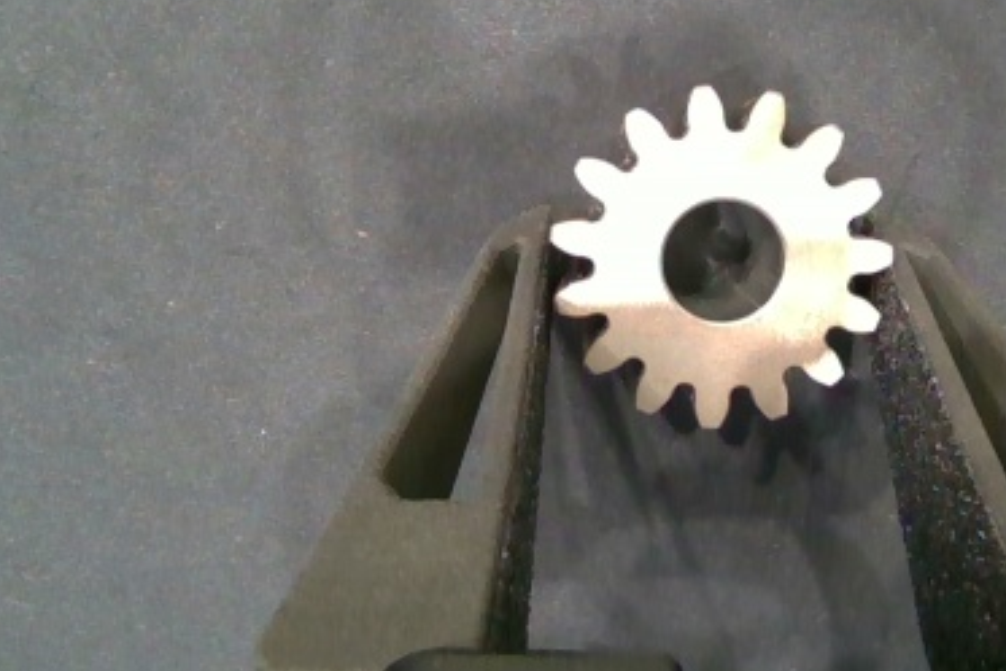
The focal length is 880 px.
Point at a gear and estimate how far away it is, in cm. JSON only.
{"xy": [724, 251], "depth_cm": 12.7}
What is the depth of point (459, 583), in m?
0.069
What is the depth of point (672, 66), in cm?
12.5
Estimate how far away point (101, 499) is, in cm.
12.9
